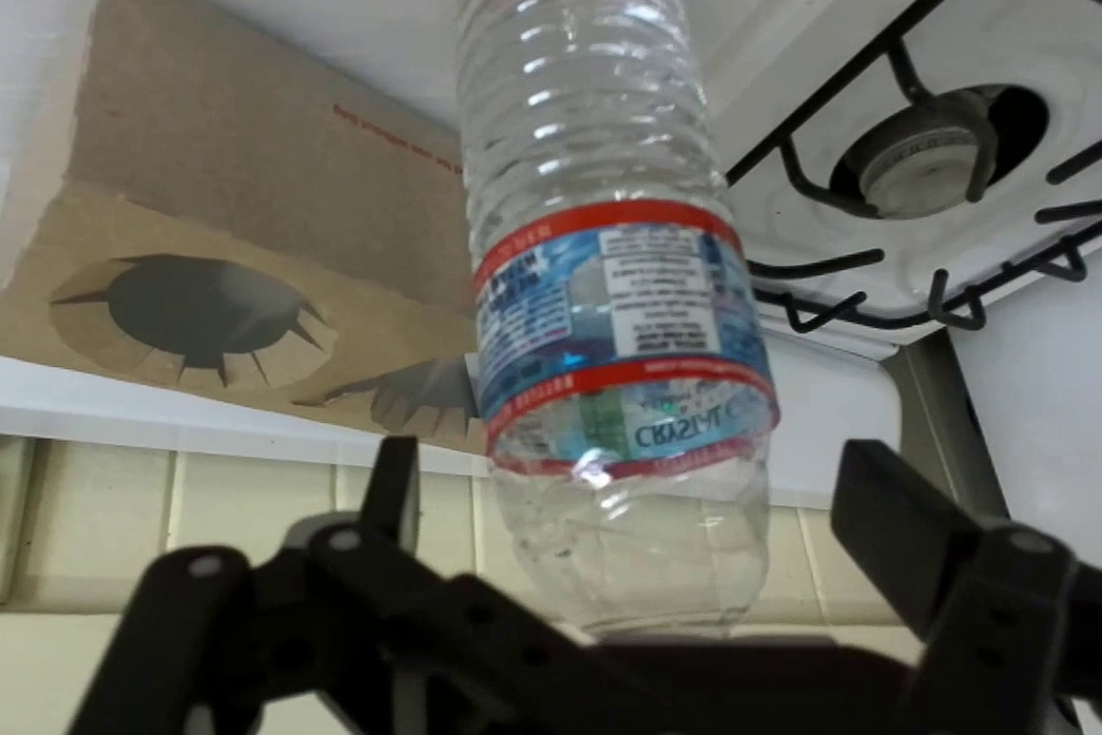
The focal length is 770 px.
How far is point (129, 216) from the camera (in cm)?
18.4
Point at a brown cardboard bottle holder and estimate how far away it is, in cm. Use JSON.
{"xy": [160, 238], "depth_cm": 19.3}
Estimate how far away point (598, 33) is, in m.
0.18
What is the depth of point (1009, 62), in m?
0.33
